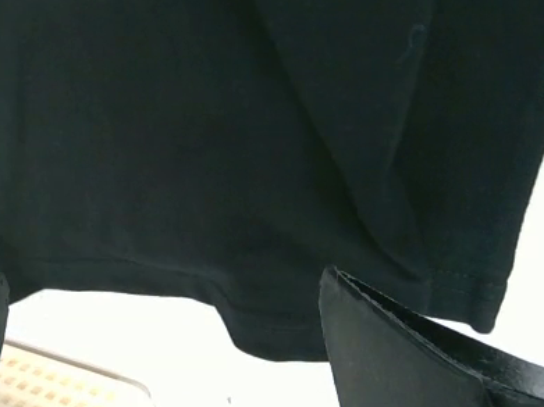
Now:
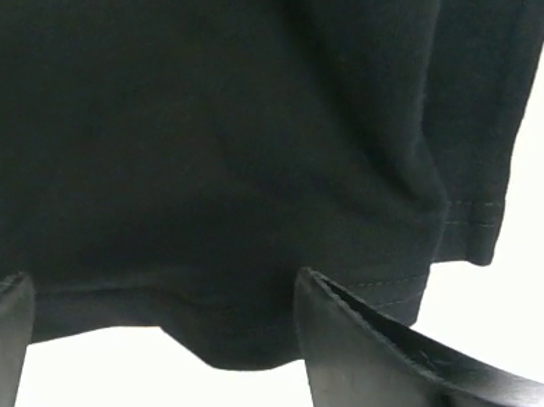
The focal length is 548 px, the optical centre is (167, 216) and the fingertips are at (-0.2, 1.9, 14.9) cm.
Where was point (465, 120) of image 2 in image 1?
[471, 213]
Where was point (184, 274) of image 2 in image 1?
[225, 277]
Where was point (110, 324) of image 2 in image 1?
[186, 295]
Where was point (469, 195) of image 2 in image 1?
[474, 272]
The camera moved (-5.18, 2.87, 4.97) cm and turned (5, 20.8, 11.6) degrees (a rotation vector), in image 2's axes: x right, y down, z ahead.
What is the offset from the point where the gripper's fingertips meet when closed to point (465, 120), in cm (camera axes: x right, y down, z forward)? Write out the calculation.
Match in image 1: (471, 213)
Lens distortion: small
Corrected for the turn = (471, 213) rotated by (-5, -20.8, -11.6) degrees = (246, 223)
Shift in x = 246 - 465 = -219 px
Pixels from centre = 246 - 167 = 79 px
Depth = (focal length * move right - pixels from centre * move ahead) / shift = (548 * (-5.18) - 79 * 4.97) / (-219) = (-2838.64 - 392.63) / (-219) = -3231.27 / (-219) = 14.8 cm
Right of the camera = (x - centre x) * depth / focal length = (465 - 167) * 14.8 / 548 = 8.0 cm
Down from the camera = (y - centre y) * depth / focal length = (120 - 216) * 14.8 / 548 = -2.6 cm
Offset = (right, down, depth) - fingertips = (8.0, -2.6, 14.8) - (-0.2, 1.9, 14.9) = (8.2, -4.5, -0.1) cm
Between the fingers? no
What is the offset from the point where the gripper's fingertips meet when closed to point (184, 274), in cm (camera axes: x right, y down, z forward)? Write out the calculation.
Match in image 1: (225, 277)
Lens distortion: small
Corrected for the turn = (225, 277) rotated by (-5, -20.8, -11.6) degrees = (40, 336)
Shift in x = 40 - 184 = -144 px
Pixels from centre = 40 - 167 = -127 px
Depth = (focal length * move right - pixels from centre * move ahead) / shift = (548 * (-5.18) - (-127) * 4.97) / (-144) = (-2838.64 - (-631.19)) / (-144) = -2207.45 / (-144) = 15.3 cm
Right of the camera = (x - centre x) * depth / focal length = (184 - 167) * 15.3 / 548 = 0.5 cm
Down from the camera = (y - centre y) * depth / focal length = (274 - 216) * 15.3 / 548 = 1.6 cm
Offset = (right, down, depth) - fingertips = (0.5, 1.6, 15.3) - (-0.2, 1.9, 14.9) = (0.7, -0.3, 0.4) cm
Between the fingers? yes
